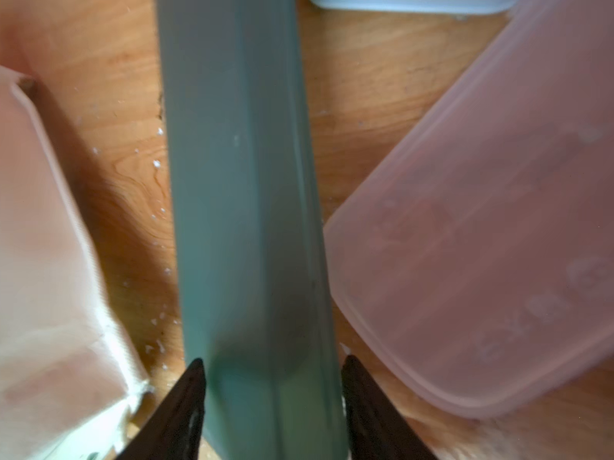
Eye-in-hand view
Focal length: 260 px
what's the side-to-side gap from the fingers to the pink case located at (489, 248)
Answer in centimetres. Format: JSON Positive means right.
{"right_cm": 7.2}

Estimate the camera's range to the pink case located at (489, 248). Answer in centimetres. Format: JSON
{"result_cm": 8.7}

